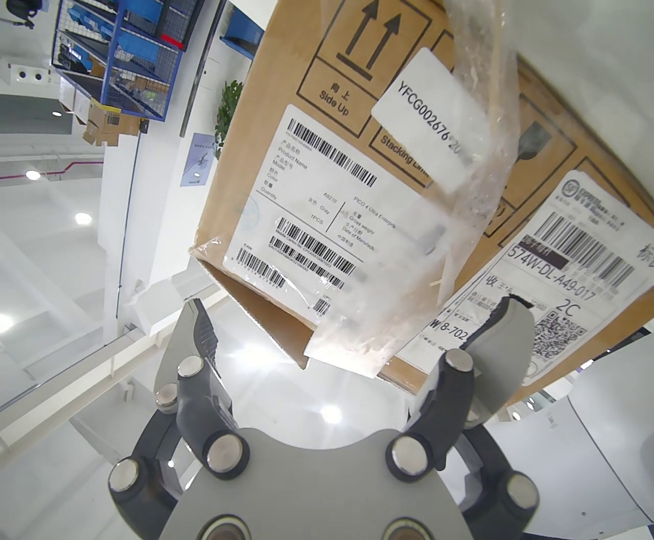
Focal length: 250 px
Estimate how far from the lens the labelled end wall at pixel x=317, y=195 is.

~12.5 cm

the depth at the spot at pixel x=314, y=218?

~13.0 cm

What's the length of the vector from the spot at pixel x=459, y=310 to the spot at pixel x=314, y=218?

~9.2 cm

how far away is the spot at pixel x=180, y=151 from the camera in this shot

~271.9 cm

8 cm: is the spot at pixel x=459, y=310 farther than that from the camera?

yes

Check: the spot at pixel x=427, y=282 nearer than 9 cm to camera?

no

